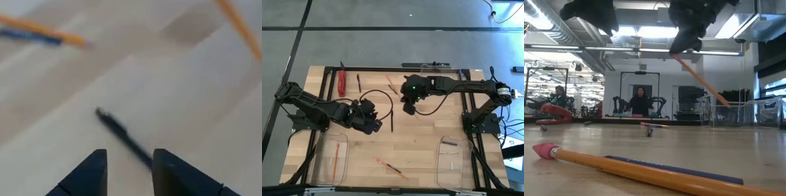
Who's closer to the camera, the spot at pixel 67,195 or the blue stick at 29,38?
spot at pixel 67,195
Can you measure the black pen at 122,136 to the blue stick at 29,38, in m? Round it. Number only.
0.18
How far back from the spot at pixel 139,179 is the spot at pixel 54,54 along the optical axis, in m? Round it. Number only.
0.06
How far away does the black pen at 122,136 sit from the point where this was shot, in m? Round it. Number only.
0.33
